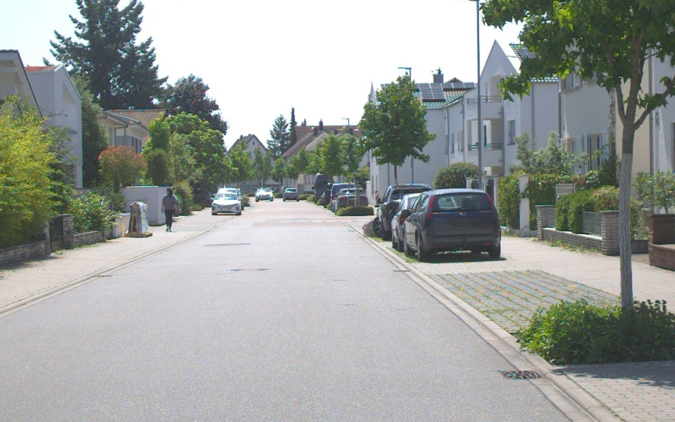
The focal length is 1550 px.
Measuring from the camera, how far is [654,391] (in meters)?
11.0

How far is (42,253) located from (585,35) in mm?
23125

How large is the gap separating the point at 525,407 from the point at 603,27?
3930 mm

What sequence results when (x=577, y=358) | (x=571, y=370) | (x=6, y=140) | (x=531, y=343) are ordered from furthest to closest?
(x=6, y=140) > (x=531, y=343) > (x=577, y=358) > (x=571, y=370)

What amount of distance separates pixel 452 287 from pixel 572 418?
42.7 ft

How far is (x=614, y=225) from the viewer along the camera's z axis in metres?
33.3

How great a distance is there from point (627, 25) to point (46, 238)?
23821 millimetres

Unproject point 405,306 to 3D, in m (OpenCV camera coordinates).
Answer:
(0.85, 1.19, 19.42)

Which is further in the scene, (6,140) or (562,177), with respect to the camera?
(562,177)

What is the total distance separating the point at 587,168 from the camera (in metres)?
47.4

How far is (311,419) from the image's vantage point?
1004cm

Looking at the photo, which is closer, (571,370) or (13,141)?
(571,370)

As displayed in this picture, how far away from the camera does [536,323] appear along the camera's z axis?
16570mm

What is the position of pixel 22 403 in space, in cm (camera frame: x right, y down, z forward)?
(-224, 136, 1102)

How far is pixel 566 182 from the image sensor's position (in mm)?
45480

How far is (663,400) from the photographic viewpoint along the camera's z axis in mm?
10582

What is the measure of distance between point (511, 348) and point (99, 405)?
16.2 feet

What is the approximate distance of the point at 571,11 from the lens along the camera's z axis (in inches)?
513

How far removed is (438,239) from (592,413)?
21757 millimetres

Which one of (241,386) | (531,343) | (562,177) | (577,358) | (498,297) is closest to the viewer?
(241,386)

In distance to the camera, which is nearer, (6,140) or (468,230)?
(6,140)

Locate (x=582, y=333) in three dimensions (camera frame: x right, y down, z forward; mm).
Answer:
(2140, 1062, 13511)

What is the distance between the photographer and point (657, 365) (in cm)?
1256
